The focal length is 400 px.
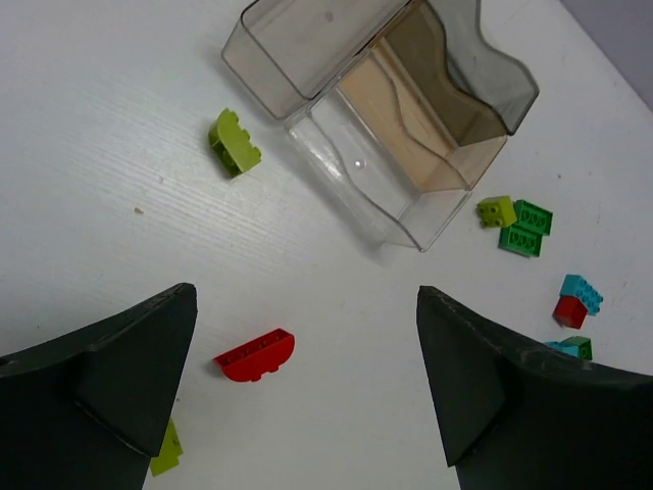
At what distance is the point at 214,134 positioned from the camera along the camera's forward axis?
313 mm

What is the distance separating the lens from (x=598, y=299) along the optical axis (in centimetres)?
55.6

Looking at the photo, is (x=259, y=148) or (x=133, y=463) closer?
(x=133, y=463)

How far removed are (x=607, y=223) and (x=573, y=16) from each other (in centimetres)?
30.1

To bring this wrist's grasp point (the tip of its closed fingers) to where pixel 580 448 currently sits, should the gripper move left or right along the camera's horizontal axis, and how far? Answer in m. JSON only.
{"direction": "right", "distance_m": 0.044}

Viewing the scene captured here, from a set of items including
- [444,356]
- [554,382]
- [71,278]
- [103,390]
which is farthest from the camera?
[71,278]

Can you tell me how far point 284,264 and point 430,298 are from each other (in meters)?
0.241

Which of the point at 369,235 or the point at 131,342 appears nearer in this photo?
the point at 131,342

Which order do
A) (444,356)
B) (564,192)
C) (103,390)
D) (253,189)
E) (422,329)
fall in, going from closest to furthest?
1. (103,390)
2. (444,356)
3. (422,329)
4. (253,189)
5. (564,192)

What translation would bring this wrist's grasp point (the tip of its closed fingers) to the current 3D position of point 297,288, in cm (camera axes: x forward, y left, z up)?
(21.9, 1.4, -1.9)

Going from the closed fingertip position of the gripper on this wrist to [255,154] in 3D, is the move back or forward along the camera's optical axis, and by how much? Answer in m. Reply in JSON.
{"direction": "forward", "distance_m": 0.167}

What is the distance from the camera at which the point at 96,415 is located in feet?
0.281

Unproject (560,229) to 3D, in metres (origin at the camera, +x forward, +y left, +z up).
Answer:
(0.548, -0.334, 0.027)

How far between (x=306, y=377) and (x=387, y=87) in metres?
0.299

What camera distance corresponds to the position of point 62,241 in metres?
0.284

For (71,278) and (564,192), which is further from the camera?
(564,192)

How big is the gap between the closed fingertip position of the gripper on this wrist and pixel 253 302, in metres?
0.208

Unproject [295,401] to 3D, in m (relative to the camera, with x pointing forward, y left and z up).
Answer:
(0.368, 0.022, -0.141)

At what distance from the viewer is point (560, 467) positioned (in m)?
0.064

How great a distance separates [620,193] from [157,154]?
2.200ft

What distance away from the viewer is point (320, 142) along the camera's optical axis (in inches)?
14.85

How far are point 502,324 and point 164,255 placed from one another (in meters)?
0.404

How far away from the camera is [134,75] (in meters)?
0.304

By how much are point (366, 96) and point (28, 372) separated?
1.264 ft

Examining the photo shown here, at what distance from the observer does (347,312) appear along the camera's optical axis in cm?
39.2

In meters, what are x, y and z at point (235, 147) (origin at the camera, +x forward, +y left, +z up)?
(0.309, 0.065, 0.078)

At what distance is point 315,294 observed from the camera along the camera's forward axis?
1.236 ft
